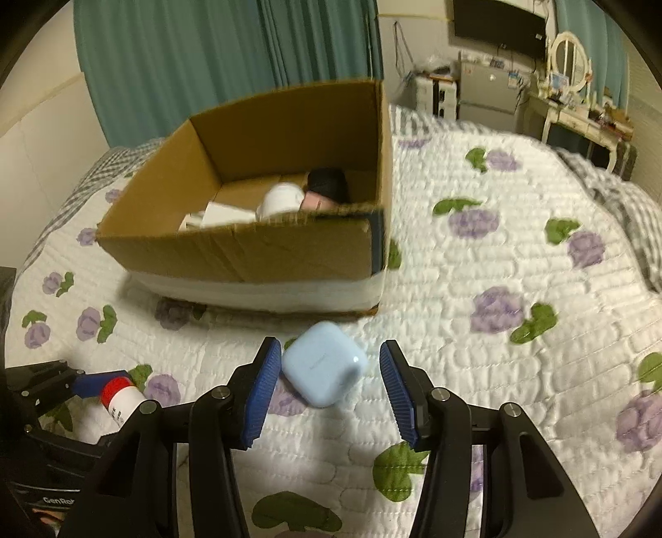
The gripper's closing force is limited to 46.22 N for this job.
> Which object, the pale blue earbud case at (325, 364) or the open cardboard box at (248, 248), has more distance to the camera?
pale blue earbud case
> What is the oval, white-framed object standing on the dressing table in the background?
Mirror
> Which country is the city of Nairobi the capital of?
Kenya
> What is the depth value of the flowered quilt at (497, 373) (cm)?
12.8
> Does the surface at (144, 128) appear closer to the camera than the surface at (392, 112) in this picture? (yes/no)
no
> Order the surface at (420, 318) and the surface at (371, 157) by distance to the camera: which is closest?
surface at (420, 318)
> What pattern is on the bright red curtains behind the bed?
The curtains are teal, not red.
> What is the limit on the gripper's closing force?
46.22 N
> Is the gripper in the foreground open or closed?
The gripper is open.
